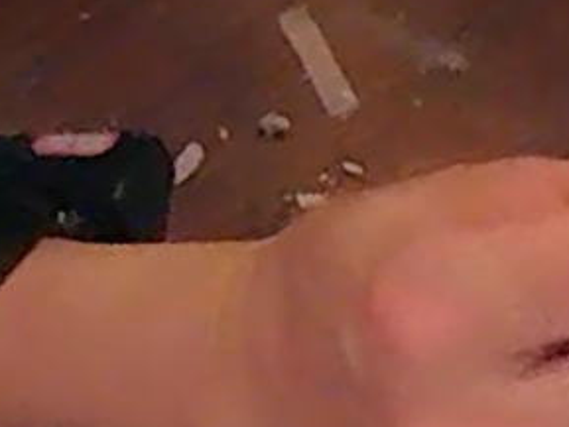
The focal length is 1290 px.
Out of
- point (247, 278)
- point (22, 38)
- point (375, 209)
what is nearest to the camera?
point (375, 209)

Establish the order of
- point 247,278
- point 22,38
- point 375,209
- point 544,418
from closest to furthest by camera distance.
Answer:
point 544,418
point 375,209
point 247,278
point 22,38

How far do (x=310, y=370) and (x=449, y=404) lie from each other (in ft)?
0.141

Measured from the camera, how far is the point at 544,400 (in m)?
0.212

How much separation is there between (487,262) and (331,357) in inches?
1.53

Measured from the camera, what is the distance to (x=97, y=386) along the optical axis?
298 millimetres

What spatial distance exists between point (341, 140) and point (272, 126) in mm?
31

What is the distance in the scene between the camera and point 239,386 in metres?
0.283

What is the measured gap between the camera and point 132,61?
0.594 m

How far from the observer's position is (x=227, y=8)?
61.0cm

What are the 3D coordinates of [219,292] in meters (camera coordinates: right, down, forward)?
(-0.014, 0.017, 0.288)

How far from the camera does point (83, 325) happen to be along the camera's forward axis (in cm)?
30.0

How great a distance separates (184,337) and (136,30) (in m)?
0.332

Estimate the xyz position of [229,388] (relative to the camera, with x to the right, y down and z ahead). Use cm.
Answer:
(-1.2, 3.8, 28.4)

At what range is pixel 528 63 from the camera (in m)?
0.606

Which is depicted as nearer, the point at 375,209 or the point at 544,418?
the point at 544,418

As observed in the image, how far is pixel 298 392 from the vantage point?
26.2 cm

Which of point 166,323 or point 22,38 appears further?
point 22,38

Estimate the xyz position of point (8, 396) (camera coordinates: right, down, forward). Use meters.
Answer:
(-0.067, 0.045, 0.308)

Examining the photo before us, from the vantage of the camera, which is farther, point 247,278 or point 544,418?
point 247,278

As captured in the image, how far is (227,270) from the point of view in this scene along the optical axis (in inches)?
11.32

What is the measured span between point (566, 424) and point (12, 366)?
5.64 inches

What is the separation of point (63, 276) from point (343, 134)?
307 millimetres
